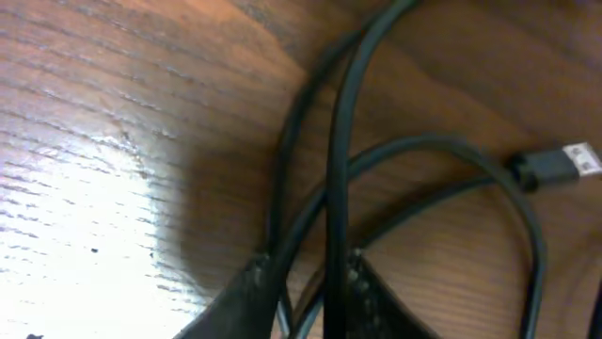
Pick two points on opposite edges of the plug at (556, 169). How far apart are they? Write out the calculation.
Actual size ~ 1.3 cm
Edges: (552, 150), (560, 183)
Size in pixels = sqrt((560 - 552)**2 + (183 - 150)**2) = 34 px
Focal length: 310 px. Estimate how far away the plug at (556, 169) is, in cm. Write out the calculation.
Distance from the camera = focal length * actual size / size in pixels = 310 * 1.3 / 34 = 11.9 cm
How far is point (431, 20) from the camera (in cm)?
9.5
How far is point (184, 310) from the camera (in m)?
0.10
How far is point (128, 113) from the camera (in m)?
0.08
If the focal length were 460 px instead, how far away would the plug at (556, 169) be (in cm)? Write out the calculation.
Distance from the camera = focal length * actual size / size in pixels = 460 * 1.3 / 34 = 17.6 cm
